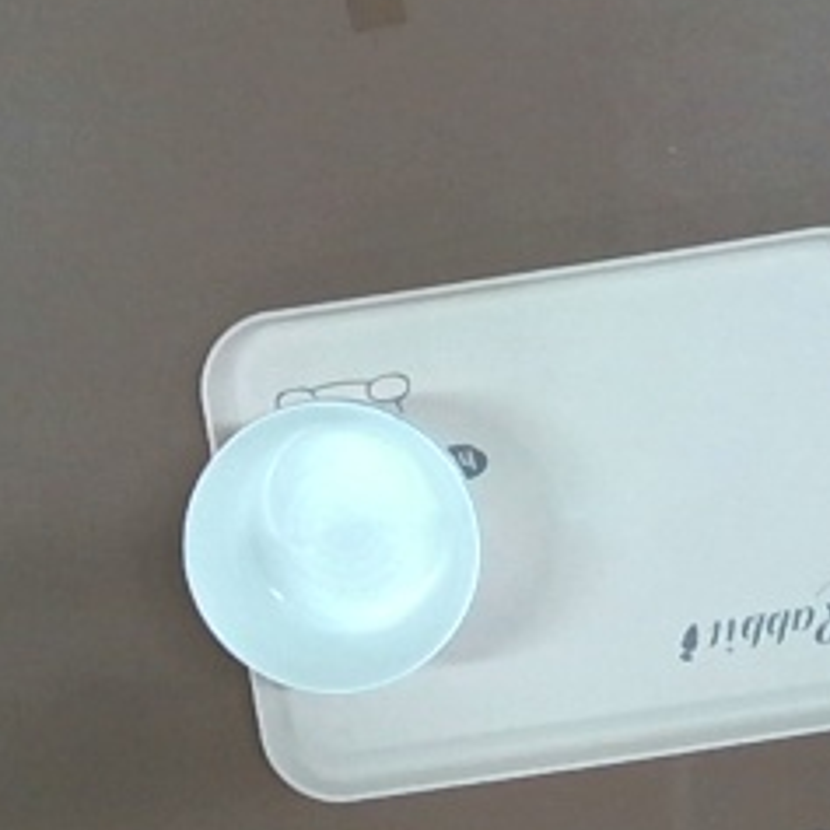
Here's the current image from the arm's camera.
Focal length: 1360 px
Question: Sliding the tray @ 737,446 straight sideways out of the frame, which way is the shorter trip, right or left?
Answer: right

Question: Is the tray @ 737,446 closer to the image's left edge than to its right edge?
Answer: no

